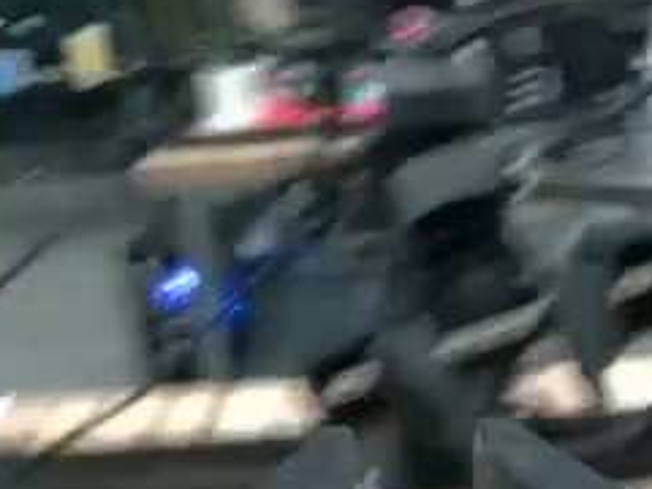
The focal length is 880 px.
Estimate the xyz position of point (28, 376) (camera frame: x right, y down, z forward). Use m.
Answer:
(-0.960, 0.427, 2.815)

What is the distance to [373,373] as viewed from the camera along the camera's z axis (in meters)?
0.427

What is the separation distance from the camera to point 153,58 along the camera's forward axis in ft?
12.790

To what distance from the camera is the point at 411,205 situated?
0.413m

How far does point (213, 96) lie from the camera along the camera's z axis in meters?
2.163

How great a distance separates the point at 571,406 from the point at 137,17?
3.740m

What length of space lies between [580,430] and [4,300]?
327.1 centimetres

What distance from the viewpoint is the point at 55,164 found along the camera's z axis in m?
4.513

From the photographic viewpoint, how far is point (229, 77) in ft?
7.059

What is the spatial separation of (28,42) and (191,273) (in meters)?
2.610

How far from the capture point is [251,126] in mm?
2117

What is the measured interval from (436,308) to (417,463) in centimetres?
20.3

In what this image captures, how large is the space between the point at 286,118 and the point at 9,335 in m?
1.601

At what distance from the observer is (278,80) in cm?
225.8

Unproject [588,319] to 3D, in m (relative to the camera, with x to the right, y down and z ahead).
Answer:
(0.119, 0.034, 0.398)

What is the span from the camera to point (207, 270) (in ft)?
6.782

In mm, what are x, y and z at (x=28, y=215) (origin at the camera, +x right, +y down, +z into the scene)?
(-1536, -142, 4564)
